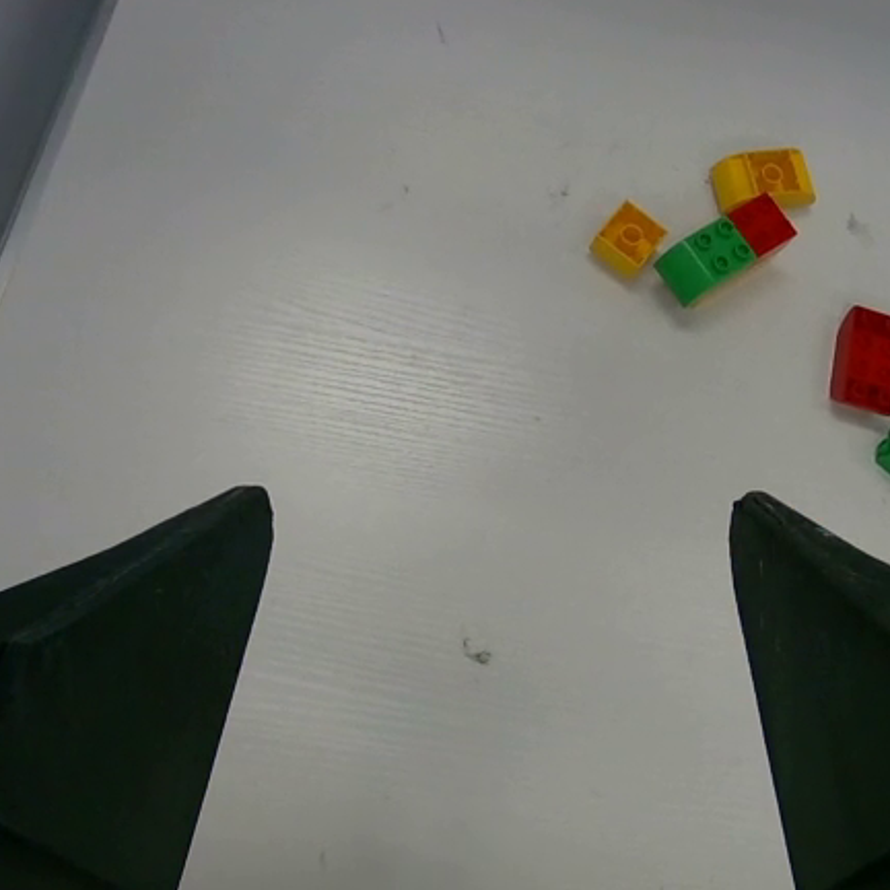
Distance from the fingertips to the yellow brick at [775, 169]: 0.413 meters.
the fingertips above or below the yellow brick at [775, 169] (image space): Below.
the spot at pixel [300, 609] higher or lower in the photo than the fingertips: Lower.
